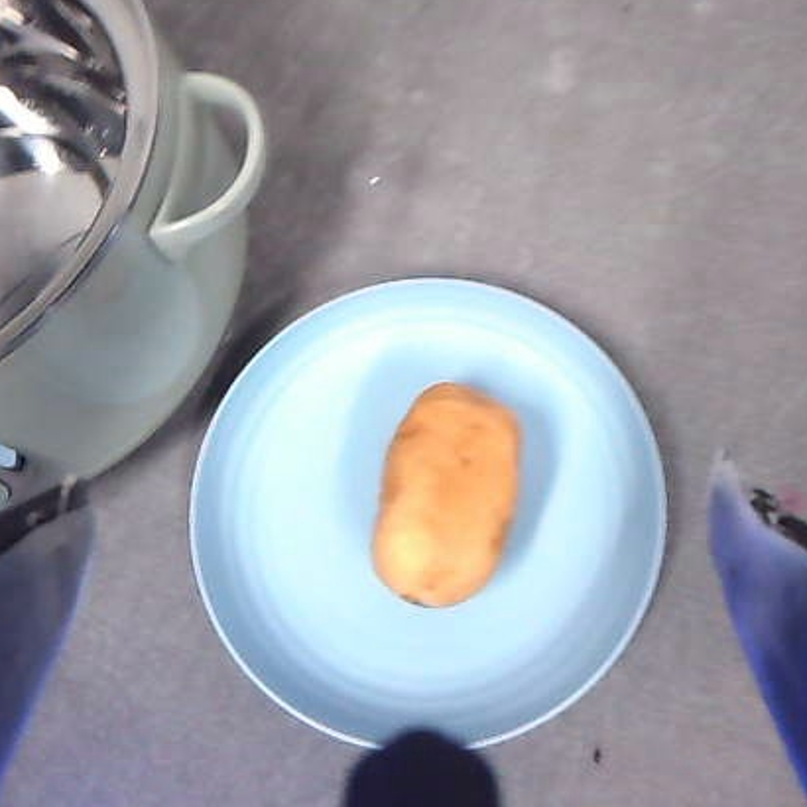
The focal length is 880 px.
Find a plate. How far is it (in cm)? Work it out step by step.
Pixel: (294, 512)
Edge pixels: (428, 278), (428, 725)
Span in the image = 725 − 278 = 447 px
True span ≈ 19.1 cm
Depth = focal length × true span ÷ span in the image = 880 × 19.1 ÷ 447 = 37.6 cm
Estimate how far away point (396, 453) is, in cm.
35.3
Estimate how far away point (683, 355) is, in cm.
41.1
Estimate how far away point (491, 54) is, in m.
0.486
